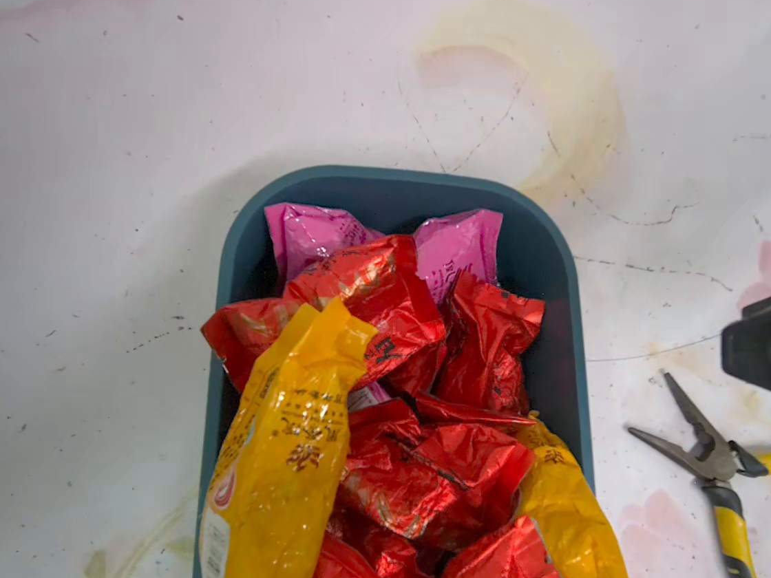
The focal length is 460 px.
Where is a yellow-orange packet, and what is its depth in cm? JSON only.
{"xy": [286, 442], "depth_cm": 14.1}
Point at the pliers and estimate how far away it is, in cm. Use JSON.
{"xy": [717, 457], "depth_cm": 28.3}
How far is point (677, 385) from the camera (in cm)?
29.5
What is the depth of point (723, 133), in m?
0.347
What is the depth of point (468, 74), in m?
0.315
